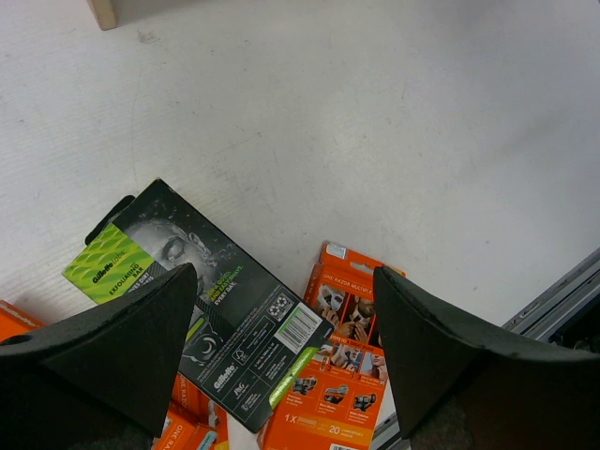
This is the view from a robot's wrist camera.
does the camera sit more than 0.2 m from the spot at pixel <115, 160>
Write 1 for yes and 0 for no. 1
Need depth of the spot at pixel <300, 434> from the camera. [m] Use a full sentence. Seen from the camera, the spot at pixel <300, 434> lies at a depth of 0.32 m.
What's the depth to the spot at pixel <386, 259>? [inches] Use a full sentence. From the viewpoint of this photo, the spot at pixel <386, 259> is 15 in away.
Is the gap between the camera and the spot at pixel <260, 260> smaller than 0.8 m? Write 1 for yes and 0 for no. 1
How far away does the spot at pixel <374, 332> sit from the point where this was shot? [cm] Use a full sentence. In camera coordinates, the spot at pixel <374, 332> has a depth of 35 cm.
